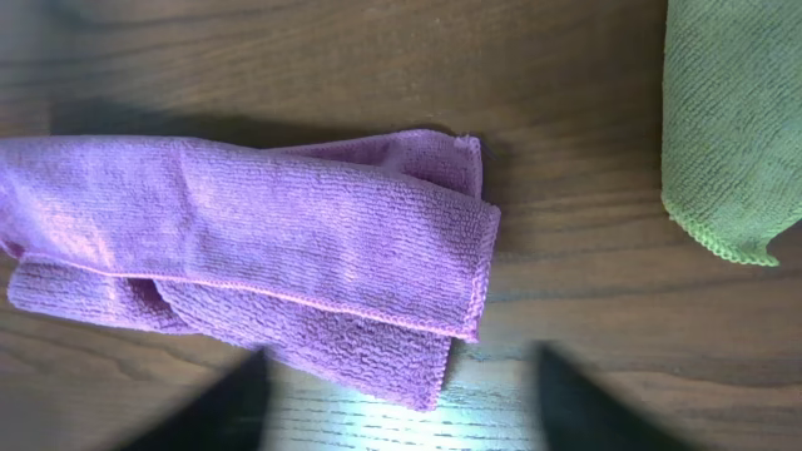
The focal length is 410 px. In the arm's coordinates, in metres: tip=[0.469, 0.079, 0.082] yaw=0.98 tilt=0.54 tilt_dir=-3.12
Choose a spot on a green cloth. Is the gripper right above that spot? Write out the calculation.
Green cloth: at (733, 38)
Going straight down, the gripper lands at: (444, 325)
Offset right in the picture ~ 0.092 m
Offset up in the picture ~ 0.096 m
Picture right, in the arm's axes = (cos(yaw), sin(yaw)) = (cos(0.98), sin(0.98)) = (0.557, 0.830)
Picture up, in the arm's axes = (-sin(yaw), cos(yaw)) = (-0.830, 0.557)
Move = offset right * picture right + offset up * picture up = 0.092 * (0.557, 0.830) + 0.096 * (-0.830, 0.557) = (-0.028, 0.130) m
Target = tip + move = (0.469, 0.079) + (-0.028, 0.130) = (0.441, 0.209) m
Length of the move = sqrt((-0.028)**2 + 0.130**2) = 0.133 m
Lined up (within 0.02 m)? 0.133 >= 0.02, so no
